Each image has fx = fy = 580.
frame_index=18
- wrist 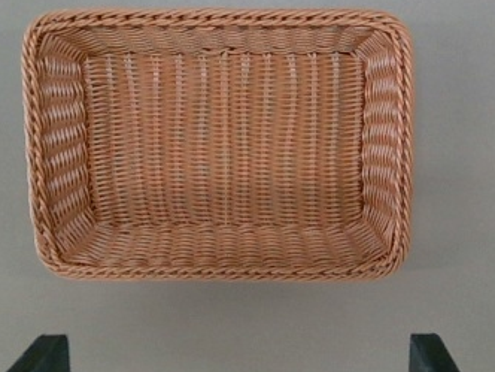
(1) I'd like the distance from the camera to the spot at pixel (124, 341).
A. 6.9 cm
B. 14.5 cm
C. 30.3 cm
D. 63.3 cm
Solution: D.
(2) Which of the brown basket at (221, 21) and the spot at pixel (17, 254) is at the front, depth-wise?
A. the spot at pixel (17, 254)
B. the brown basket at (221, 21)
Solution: B.
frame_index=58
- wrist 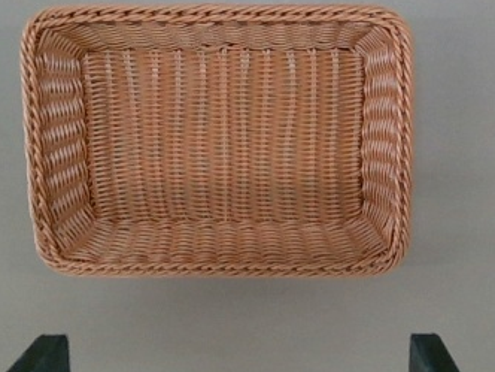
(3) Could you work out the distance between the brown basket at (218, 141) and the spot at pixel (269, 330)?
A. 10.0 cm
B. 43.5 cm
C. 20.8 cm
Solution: C.
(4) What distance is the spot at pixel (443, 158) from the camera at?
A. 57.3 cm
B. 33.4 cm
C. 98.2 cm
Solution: A.
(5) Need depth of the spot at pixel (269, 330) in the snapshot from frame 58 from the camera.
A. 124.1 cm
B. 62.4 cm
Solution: B.
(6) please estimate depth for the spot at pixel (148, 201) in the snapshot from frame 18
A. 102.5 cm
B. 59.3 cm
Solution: B.
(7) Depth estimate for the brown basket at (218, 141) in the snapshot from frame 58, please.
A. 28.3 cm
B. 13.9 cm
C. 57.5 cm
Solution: C.
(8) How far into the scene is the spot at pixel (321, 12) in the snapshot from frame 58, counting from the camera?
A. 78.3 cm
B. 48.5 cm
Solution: B.
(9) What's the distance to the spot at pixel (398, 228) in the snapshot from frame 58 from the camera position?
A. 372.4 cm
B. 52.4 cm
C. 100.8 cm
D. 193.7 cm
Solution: B.
